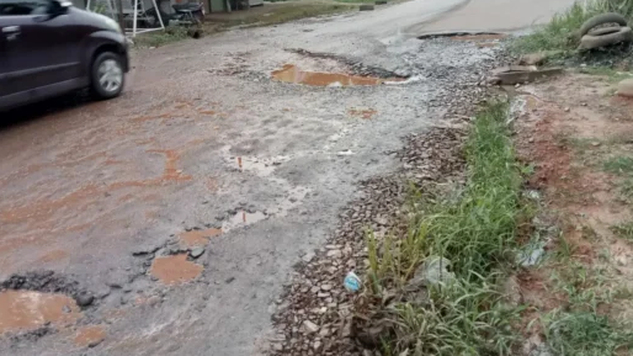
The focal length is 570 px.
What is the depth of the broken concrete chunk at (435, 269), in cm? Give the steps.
Edges: (414, 275), (454, 275)
True size: about 21.1 cm
Apparent size = 454 - 414 = 40 px
Distance from the camera = focal length * true size / apparent size = 570 * 21.1 / 40 = 300.7 cm
